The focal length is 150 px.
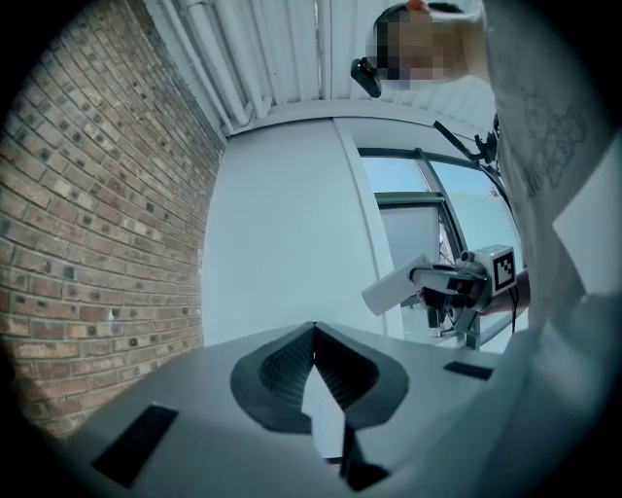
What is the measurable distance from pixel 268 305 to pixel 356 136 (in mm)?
1733

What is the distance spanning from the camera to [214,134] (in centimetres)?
93.4

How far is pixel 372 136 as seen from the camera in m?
1.275

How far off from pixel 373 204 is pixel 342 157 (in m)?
0.471

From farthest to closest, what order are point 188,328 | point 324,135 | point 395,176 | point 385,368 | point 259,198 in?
point 395,176, point 324,135, point 259,198, point 188,328, point 385,368

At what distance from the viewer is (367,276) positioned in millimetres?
754

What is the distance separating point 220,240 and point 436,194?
1.942 m

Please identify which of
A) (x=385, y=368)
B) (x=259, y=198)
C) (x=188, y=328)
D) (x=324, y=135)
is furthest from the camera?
(x=324, y=135)

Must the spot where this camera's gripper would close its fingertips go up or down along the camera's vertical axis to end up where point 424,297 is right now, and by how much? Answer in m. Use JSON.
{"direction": "down", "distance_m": 0.036}

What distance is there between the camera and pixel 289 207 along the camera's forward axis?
892 millimetres

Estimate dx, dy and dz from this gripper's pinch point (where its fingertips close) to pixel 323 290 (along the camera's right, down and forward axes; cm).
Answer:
(5.1, 15.5, 64.0)

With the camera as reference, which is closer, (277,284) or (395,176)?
(277,284)

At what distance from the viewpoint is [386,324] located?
669mm

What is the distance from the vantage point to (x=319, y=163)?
0.981 m

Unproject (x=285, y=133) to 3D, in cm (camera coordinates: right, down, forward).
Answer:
(-24.0, -105.7, 111.6)

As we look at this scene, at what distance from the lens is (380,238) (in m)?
0.787

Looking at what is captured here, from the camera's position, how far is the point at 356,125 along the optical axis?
117.9 centimetres

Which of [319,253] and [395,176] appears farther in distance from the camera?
[395,176]

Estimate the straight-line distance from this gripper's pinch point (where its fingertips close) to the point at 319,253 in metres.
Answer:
0.696

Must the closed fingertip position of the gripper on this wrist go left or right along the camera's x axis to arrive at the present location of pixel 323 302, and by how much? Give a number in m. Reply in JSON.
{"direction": "right", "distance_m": 0.051}

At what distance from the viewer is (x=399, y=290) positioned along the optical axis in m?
0.224

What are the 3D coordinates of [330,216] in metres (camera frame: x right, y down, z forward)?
(0.114, -0.203, 0.860)

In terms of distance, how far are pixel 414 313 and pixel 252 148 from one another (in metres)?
2.008

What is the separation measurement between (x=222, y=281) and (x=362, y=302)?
0.805 meters

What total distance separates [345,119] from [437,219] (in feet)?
4.491

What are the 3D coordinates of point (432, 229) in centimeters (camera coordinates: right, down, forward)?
(122.9, -21.8, 124.0)

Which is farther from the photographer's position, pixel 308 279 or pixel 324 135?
pixel 324 135
